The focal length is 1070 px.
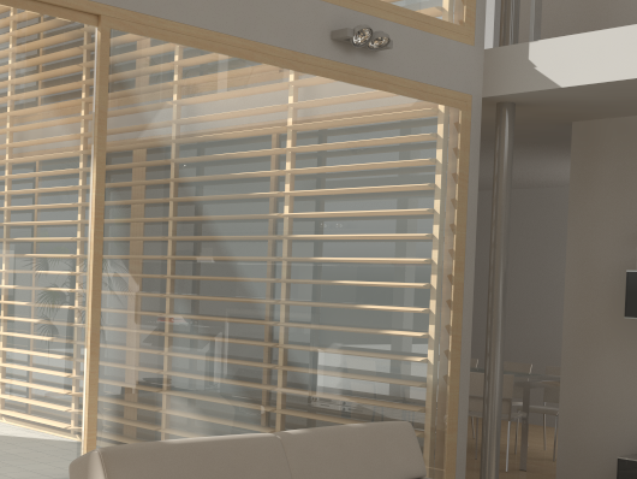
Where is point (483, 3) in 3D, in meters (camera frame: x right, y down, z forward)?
(1.03, -1.47, 6.78)

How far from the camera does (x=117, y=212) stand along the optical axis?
4893mm

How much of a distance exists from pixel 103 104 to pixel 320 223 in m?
1.45

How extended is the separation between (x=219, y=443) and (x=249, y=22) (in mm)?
2244

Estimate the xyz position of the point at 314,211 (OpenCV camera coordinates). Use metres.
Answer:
(-0.02, -0.15, 5.76)

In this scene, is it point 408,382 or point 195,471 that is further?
point 408,382

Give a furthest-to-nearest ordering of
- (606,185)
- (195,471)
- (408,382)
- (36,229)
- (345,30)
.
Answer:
1. (606,185)
2. (408,382)
3. (345,30)
4. (36,229)
5. (195,471)

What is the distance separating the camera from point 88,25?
15.8 feet

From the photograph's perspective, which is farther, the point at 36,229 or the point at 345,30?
the point at 345,30

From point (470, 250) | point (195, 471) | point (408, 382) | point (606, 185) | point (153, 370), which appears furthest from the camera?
point (606, 185)

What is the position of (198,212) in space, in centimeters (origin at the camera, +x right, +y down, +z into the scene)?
(-58, -13, 522)

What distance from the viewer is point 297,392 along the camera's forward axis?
5.67 m

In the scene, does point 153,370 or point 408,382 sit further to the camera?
point 408,382

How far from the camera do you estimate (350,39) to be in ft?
19.1

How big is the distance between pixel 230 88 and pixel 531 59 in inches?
82.7

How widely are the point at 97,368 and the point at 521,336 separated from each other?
27.0 feet

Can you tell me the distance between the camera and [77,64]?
188 inches

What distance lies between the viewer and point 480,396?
351 inches

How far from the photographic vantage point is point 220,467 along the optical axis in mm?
4209

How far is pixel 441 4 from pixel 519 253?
248 inches

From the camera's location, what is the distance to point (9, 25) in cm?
456

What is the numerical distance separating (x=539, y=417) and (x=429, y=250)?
20.5 ft

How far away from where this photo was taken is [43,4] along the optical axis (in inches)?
184
